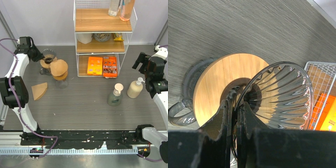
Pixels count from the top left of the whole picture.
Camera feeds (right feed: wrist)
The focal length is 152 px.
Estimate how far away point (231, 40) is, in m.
0.282
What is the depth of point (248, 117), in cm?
9.5
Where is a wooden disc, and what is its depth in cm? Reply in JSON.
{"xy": [216, 84], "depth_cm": 16.5}
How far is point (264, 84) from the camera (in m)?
0.160
